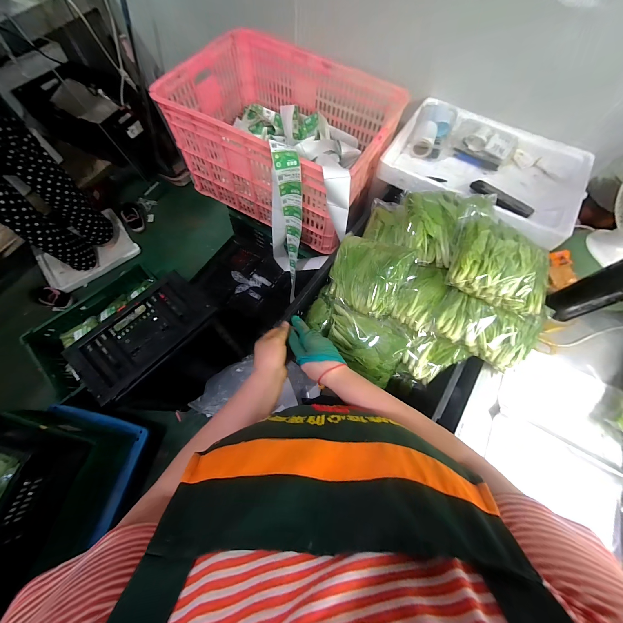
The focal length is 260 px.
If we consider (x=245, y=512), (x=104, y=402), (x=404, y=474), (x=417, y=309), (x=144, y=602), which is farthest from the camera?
(x=104, y=402)

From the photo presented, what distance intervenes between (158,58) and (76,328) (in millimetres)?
1428

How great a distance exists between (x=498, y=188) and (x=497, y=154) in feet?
0.330

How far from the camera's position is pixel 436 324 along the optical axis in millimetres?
564

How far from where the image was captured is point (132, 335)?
0.827 metres

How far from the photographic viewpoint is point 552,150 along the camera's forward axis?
0.793m

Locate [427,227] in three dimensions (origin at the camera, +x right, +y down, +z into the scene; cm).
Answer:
(26.0, -18.9, 59.5)

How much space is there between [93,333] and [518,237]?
114.8 cm

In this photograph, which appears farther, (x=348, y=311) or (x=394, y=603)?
(x=348, y=311)

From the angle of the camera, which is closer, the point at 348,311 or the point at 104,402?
the point at 348,311

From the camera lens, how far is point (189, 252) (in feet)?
5.333

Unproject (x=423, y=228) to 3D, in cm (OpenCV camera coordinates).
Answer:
(25.4, -18.8, 59.8)

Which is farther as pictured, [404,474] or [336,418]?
[336,418]

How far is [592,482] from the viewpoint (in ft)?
1.645

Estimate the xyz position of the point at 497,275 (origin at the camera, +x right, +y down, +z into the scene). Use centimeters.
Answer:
(36.6, -7.0, 52.0)

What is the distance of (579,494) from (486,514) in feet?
1.680

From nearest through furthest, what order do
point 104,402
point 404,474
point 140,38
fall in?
point 404,474
point 104,402
point 140,38

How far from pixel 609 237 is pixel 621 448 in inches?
18.63

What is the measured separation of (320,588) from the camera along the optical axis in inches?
6.37

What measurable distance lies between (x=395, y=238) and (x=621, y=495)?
0.664 metres

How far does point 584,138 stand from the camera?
0.740 m

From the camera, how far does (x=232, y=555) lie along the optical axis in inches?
6.76

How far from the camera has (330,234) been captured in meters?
0.813
